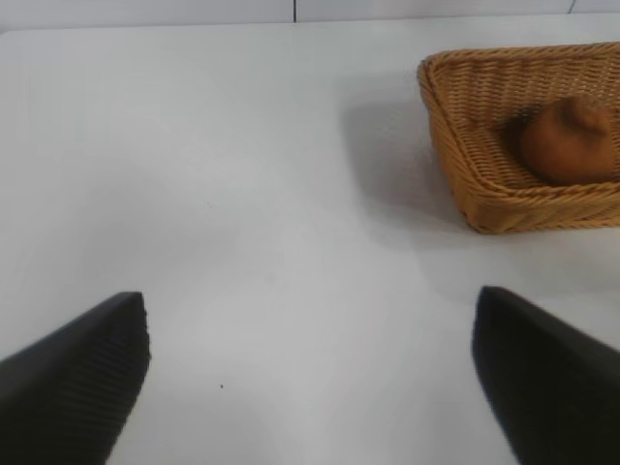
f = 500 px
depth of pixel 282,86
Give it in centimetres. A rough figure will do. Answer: 58 centimetres
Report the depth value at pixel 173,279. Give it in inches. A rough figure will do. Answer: 16 inches
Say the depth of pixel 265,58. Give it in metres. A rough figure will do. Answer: 0.62 metres
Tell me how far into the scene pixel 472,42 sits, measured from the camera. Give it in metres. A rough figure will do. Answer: 0.65 metres
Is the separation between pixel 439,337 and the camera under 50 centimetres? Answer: yes
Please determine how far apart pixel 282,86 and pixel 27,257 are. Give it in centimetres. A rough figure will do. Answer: 32 centimetres
